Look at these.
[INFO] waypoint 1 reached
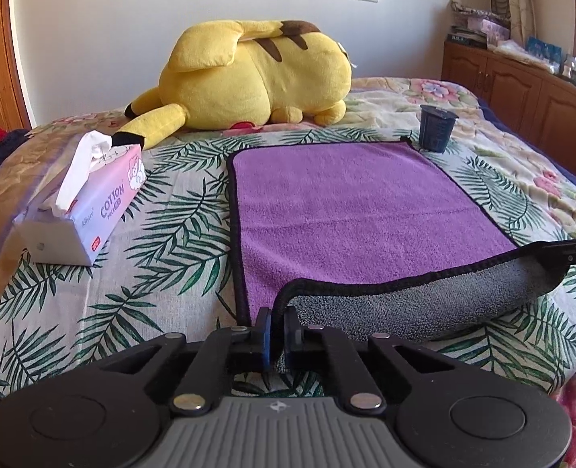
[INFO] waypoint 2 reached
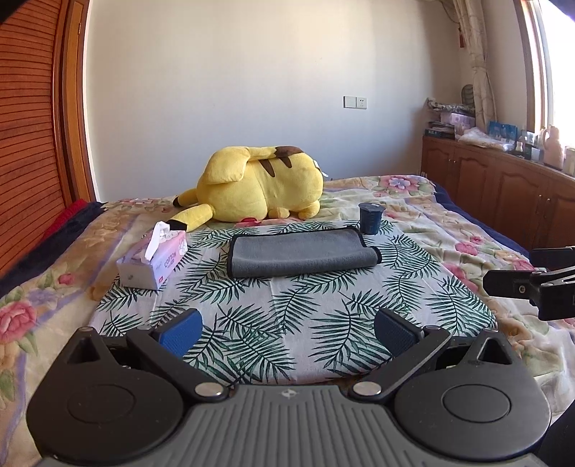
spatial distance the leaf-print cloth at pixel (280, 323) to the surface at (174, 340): 10.5 inches.
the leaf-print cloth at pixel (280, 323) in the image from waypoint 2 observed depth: 14.2 inches.
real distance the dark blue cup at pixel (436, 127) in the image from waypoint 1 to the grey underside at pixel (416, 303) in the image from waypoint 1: 13.4 inches.
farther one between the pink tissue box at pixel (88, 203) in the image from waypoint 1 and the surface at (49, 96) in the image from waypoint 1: The surface at (49, 96) in the image from waypoint 1.
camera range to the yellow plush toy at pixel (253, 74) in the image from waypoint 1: 18.8 inches.
